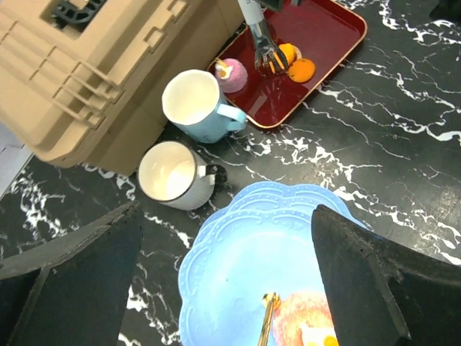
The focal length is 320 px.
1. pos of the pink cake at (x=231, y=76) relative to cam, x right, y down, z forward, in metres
[0.001, -0.151, 0.529]
